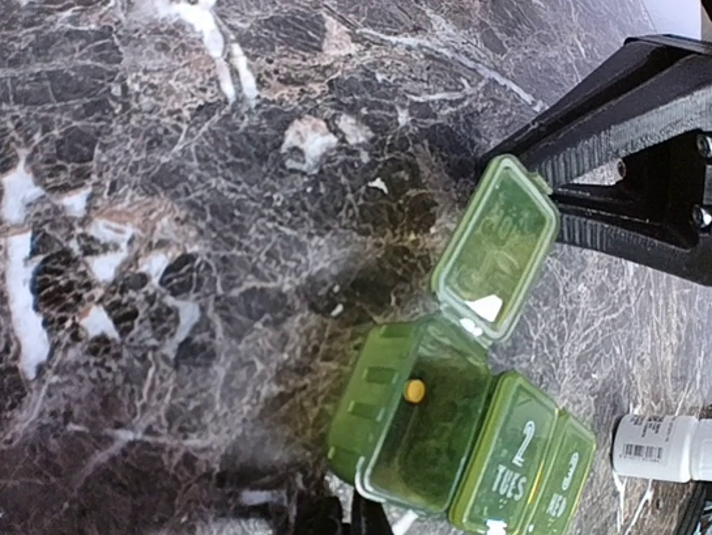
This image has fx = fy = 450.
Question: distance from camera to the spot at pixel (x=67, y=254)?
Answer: 71 millimetres

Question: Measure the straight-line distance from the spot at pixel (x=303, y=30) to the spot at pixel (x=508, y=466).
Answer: 122 millimetres

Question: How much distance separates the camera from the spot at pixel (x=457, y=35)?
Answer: 151 millimetres

